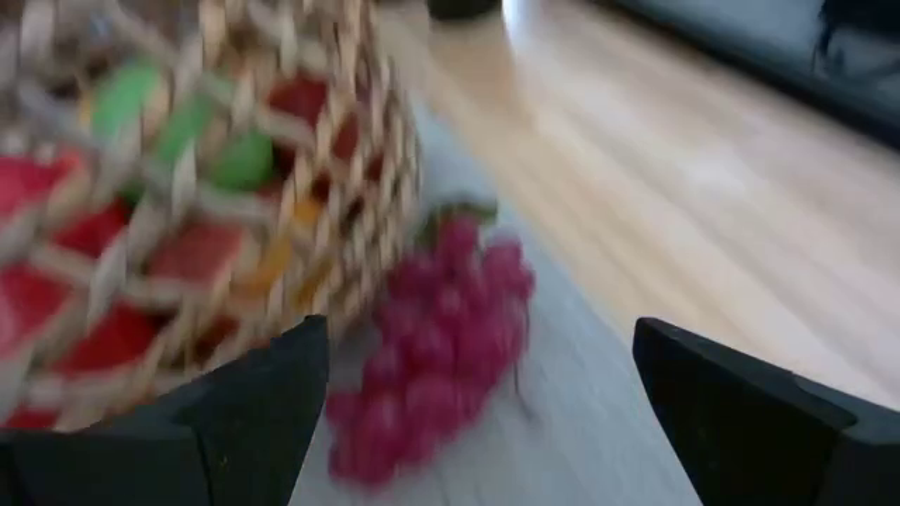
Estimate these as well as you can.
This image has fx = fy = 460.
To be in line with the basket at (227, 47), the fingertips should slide 0.067 m to the left.
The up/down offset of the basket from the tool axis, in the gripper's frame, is 0.065 m up.
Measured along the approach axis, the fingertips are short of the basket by 0.032 m.
